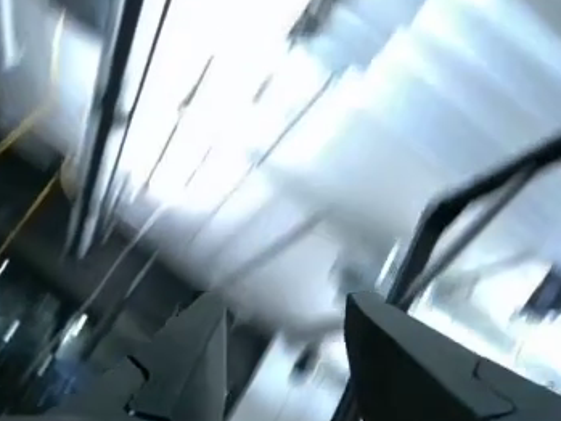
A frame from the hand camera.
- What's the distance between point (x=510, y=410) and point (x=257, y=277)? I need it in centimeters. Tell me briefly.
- The actual distance between point (x=510, y=410) and point (x=257, y=277) is close to 335.6 cm.
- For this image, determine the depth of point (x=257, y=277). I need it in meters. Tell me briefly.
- The distance between the lens and point (x=257, y=277) is 3.386 m.
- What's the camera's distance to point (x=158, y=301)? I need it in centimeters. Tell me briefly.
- The distance between the lens and point (x=158, y=301) is 424.4 cm.
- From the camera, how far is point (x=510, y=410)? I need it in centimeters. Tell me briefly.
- Relative to the camera, point (x=510, y=410) sits at a depth of 6.1 cm.
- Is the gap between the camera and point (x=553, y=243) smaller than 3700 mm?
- Yes.
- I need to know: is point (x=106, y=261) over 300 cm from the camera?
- Yes.
